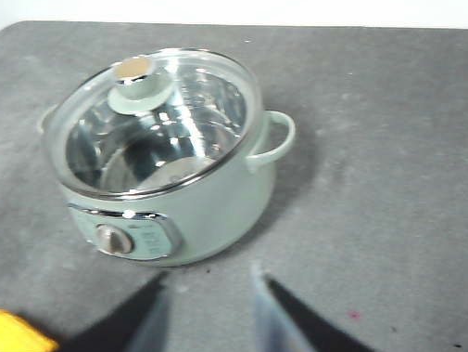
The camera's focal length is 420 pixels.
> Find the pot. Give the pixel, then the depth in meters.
(184, 210), 0.389 m
